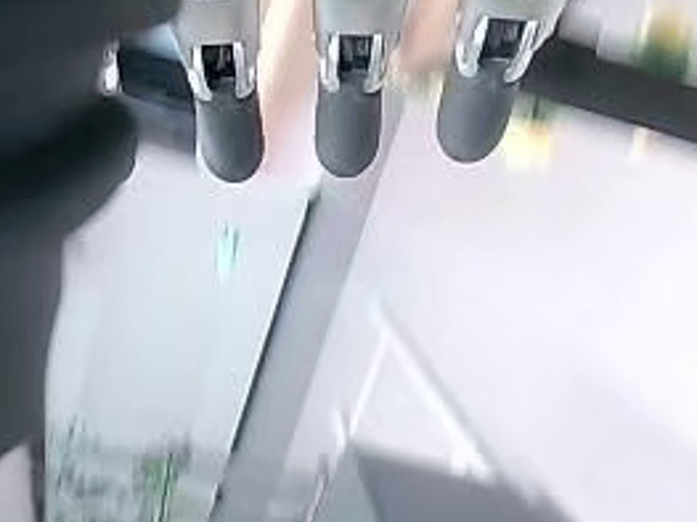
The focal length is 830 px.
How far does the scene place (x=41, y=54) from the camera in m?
0.053

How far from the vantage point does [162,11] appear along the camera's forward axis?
0.063 m

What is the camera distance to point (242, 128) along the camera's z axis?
19.0cm

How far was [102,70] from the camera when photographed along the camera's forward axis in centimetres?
6.2

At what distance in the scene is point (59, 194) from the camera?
0.192 ft

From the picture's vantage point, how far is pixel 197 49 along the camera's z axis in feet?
0.543

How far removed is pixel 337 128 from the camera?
20.1 cm
